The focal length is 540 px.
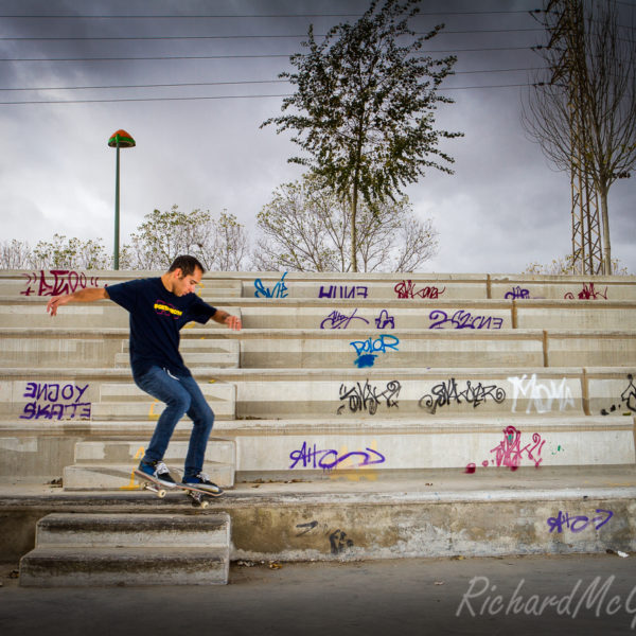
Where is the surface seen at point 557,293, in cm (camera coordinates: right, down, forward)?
(491, -51, 1109)

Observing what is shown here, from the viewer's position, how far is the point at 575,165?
52.9ft

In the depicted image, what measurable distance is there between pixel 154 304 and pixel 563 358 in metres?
6.57

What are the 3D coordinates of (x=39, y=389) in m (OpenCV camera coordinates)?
(-3.57, 0.92, 6.93)

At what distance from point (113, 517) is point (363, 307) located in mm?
5638

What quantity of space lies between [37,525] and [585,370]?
6868mm

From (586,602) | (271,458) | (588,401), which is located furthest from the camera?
(588,401)

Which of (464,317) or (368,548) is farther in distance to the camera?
(464,317)

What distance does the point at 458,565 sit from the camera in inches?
201

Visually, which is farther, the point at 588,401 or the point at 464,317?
the point at 464,317

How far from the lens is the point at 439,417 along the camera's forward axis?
23.3ft

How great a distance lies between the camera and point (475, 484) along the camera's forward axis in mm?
5895

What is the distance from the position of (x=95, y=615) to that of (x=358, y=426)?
3332 mm

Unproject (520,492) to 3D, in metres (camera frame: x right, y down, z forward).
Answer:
(2.06, 1.77, 5.48)

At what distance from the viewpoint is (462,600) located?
4176 millimetres

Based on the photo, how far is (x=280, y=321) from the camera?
9.23 m

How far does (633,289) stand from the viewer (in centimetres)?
1138

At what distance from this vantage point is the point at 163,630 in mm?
3584

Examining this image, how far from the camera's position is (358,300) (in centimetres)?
942

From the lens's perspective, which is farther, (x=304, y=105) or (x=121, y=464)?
(x=304, y=105)

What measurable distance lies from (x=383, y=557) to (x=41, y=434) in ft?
13.1

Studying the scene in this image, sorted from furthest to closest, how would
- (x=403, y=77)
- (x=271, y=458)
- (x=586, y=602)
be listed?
(x=403, y=77) > (x=271, y=458) > (x=586, y=602)

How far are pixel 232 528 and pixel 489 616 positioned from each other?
94.8 inches
